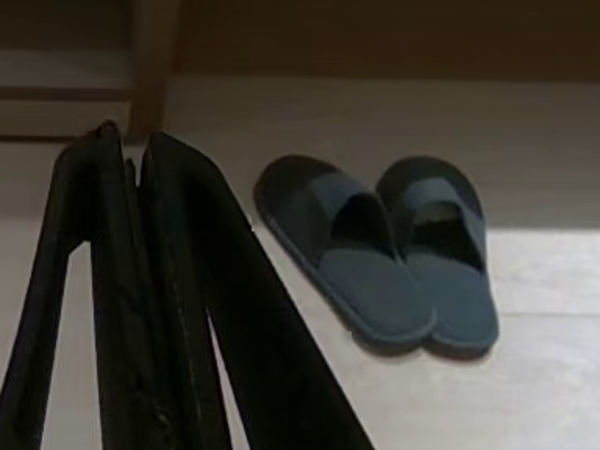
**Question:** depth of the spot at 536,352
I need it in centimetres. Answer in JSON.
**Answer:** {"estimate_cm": 104.7}

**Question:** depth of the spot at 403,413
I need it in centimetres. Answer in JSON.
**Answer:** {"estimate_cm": 95.8}

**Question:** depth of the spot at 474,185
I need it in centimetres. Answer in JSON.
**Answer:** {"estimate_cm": 120.9}

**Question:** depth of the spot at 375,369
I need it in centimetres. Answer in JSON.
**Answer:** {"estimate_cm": 98.6}

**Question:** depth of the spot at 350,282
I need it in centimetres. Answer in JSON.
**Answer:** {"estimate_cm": 103.2}

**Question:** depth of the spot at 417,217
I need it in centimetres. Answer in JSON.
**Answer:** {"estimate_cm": 108.1}

